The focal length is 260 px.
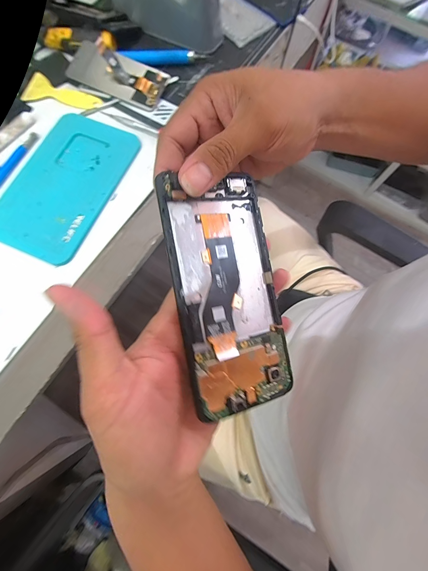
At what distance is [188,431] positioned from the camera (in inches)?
6.81

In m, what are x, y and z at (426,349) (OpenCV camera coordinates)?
(0.139, 0.042, 0.172)

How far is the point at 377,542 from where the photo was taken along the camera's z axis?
159mm

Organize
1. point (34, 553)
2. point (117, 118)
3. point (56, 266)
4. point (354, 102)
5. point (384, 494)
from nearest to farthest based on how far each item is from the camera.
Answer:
1. point (384, 494)
2. point (354, 102)
3. point (56, 266)
4. point (117, 118)
5. point (34, 553)

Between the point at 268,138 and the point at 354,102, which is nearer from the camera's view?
the point at 268,138

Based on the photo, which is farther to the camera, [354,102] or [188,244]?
[354,102]

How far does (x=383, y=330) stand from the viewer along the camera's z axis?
21.4 cm

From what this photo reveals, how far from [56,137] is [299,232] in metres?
0.47

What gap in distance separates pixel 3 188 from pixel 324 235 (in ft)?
1.81

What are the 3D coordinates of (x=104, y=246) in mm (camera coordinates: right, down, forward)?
(-149, -53, 360)

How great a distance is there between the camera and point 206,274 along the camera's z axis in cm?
17.2

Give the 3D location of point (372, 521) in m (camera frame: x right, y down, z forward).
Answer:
(0.099, 0.147, 0.164)

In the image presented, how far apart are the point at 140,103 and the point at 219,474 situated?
1.995ft

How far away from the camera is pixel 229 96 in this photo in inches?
6.67

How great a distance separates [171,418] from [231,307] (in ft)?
0.25

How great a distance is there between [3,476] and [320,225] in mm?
814

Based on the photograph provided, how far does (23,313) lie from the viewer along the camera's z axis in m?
0.33

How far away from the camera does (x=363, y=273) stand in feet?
3.69

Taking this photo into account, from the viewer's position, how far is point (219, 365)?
6.52 inches

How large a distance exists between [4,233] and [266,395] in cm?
39.1

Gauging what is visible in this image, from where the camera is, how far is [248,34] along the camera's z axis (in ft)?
1.54

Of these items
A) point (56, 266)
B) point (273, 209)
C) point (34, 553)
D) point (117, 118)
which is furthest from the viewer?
point (34, 553)

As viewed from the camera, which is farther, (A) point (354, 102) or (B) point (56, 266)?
(B) point (56, 266)
